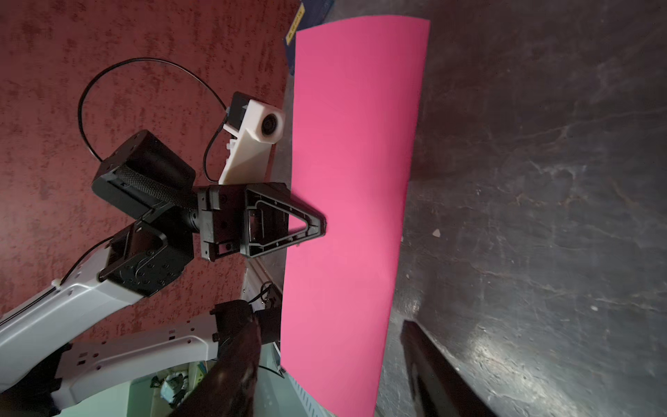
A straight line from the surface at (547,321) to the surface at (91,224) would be 80.7 centimeters long.
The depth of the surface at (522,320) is 20.0 centimeters.
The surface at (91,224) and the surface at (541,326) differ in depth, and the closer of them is the surface at (541,326).
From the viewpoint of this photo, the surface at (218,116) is 63.1 centimeters away.
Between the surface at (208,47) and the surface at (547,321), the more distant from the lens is the surface at (208,47).
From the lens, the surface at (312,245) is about 20.9 centimeters away.
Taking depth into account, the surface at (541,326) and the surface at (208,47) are 76.7 centimeters apart.
